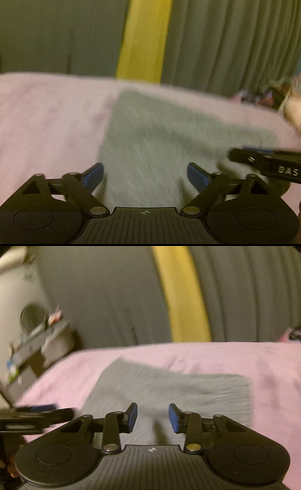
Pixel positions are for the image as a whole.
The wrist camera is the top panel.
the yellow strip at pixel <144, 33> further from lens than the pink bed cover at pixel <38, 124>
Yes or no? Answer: yes
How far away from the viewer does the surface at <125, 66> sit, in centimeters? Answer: 105.1
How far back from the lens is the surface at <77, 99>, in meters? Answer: 0.336
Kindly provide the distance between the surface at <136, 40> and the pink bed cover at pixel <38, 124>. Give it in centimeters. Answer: 89.1
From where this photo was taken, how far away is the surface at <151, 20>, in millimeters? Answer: 858
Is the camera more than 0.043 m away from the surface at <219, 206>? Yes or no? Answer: yes
